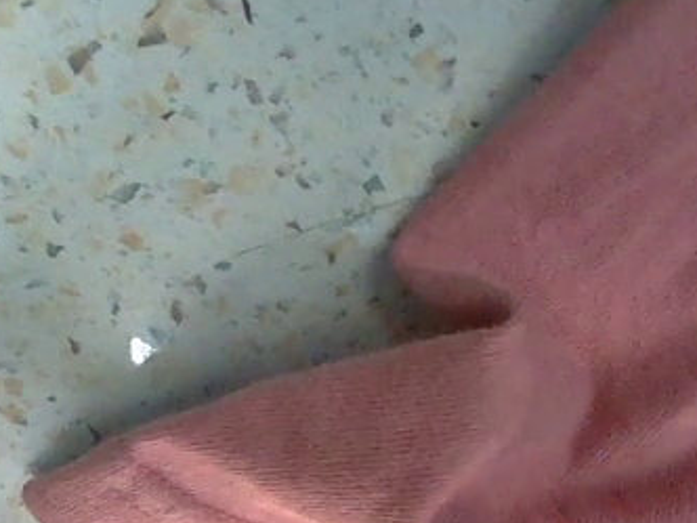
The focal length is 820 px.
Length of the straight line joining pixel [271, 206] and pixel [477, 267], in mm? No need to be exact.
29
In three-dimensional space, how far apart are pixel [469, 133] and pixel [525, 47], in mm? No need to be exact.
13
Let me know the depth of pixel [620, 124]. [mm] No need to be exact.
108
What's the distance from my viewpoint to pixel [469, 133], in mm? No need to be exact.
110
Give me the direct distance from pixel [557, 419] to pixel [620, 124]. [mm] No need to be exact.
42
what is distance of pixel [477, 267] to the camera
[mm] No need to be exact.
112
